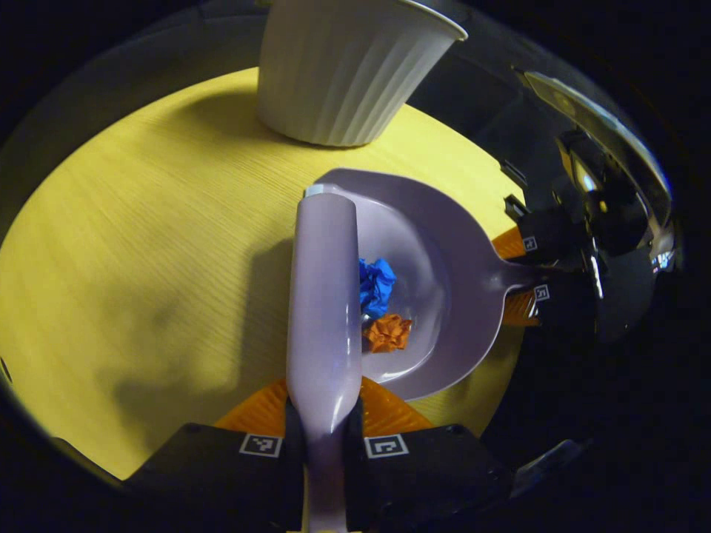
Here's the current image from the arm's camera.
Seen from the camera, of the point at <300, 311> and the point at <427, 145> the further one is the point at <427, 145>.
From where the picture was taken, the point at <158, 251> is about 153 mm away.
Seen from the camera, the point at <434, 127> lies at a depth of 293 mm.
